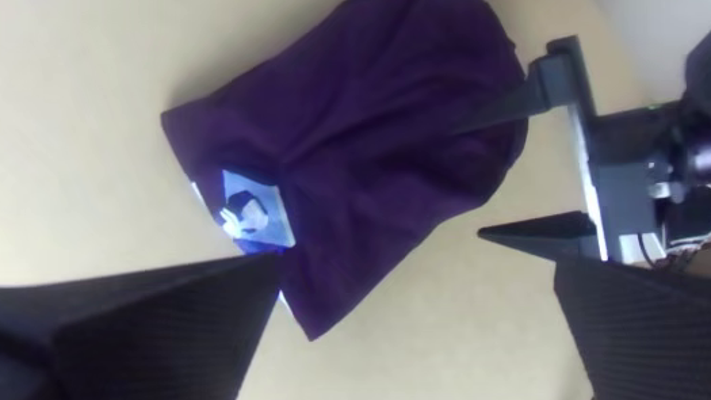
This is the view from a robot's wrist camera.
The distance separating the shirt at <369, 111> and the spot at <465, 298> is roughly 201 mm.
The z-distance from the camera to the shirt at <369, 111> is 341 mm.
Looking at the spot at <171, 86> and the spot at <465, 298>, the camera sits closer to the spot at <171, 86>.
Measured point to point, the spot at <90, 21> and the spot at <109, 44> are 28 mm apart.
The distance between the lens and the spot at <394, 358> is 382 mm.
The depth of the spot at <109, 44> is 318 mm.
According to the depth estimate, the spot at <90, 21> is 312 mm from the camera.
